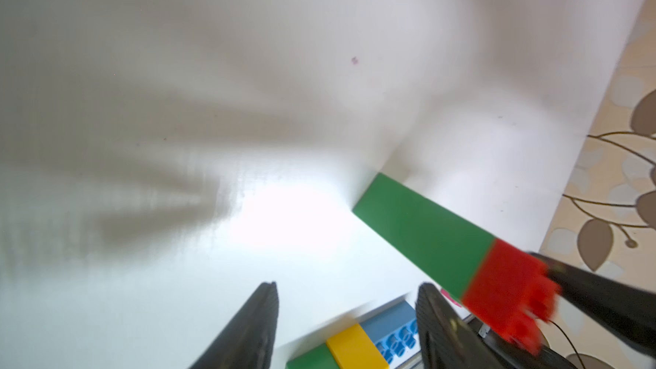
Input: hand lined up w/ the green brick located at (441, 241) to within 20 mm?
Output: No
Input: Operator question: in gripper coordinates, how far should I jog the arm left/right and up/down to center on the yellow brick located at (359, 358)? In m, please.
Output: Right by 0.009 m, down by 0.116 m
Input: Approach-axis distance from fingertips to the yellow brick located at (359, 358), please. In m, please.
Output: 0.035 m
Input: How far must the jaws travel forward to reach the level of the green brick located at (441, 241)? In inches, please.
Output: 1.3 in
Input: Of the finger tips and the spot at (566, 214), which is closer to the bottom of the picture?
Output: The finger tips
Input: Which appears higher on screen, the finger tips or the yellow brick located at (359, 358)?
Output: The finger tips
